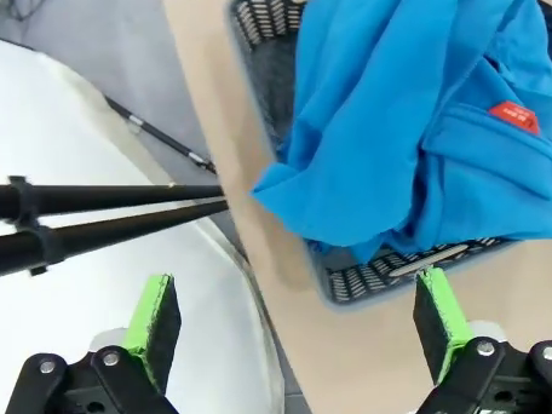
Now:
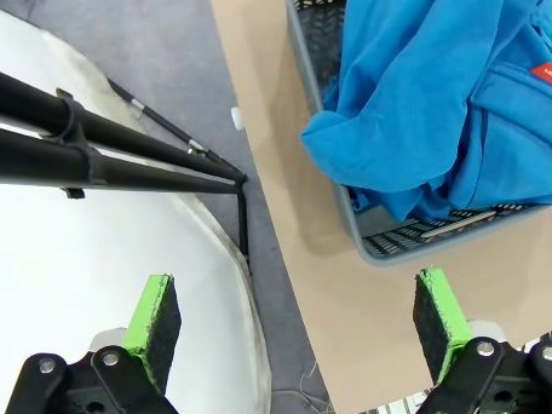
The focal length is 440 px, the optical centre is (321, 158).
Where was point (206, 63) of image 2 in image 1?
hidden
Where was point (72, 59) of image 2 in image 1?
[69, 80]
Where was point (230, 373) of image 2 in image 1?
[238, 384]
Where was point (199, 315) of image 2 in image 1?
[201, 331]
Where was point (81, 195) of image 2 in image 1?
[44, 270]
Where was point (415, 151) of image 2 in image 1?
[363, 207]
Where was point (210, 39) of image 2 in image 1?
hidden
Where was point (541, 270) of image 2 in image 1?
[527, 291]
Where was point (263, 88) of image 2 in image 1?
[230, 127]
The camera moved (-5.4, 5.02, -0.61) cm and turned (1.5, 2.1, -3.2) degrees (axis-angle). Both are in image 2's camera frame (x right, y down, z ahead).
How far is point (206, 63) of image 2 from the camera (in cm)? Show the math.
Same point in image 1: hidden, so can't triangulate
Estimated depth ≈ 138.9 cm
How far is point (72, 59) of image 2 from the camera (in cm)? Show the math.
Same point in image 1: (69, 80)
Lens distortion: too large to triangulate
Estimated depth ≈ 132.1 cm
